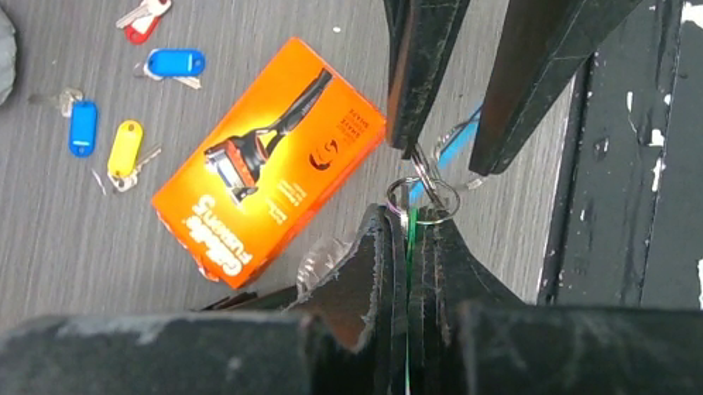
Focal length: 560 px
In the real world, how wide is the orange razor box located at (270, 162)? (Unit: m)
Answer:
Just about 0.103 metres.
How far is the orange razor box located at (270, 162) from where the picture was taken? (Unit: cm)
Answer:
Depth: 42.2 centimetres.
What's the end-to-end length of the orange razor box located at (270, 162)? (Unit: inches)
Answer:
Looks like 7.1 inches.
